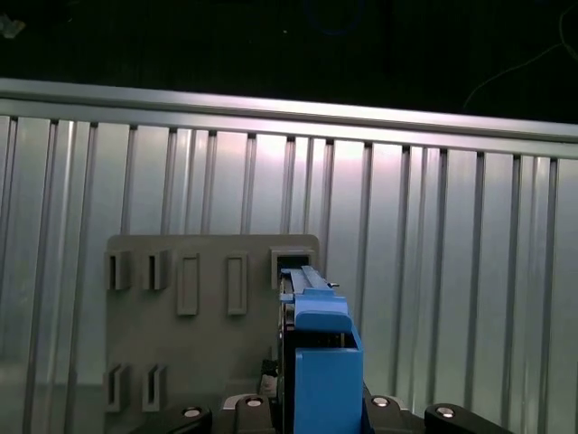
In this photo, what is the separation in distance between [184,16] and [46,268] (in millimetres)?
1068

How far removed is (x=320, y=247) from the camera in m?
0.359

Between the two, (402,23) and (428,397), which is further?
(402,23)

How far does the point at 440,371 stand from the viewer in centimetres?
36.3

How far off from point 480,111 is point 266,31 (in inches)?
29.52

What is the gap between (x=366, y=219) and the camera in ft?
1.193

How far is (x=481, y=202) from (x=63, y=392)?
46.1cm

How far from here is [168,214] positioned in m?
0.353

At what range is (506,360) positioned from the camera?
0.366 metres

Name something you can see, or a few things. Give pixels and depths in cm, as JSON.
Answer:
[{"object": "holder plate", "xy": [200, 307], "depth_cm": 34.4}]

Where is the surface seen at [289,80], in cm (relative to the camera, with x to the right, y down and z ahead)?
(0.0, -45.3, 114.3)

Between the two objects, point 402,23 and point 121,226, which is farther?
point 402,23

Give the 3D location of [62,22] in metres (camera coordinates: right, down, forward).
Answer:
(-0.723, -0.635, 1.127)

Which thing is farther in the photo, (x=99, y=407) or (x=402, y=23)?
(x=402, y=23)

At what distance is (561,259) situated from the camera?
1.217ft

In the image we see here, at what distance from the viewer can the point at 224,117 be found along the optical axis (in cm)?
35.7

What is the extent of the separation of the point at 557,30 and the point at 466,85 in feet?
1.248

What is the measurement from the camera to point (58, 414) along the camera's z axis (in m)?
0.345
